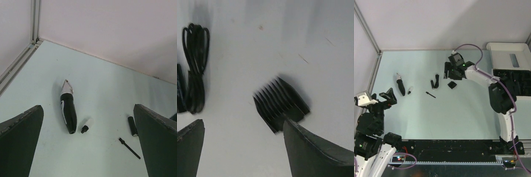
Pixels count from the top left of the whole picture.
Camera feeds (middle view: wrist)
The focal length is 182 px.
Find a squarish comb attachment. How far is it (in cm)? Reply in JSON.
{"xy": [281, 103], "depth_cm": 20.3}
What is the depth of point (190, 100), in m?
0.24
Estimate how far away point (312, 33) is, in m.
0.18
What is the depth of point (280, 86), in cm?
20.2
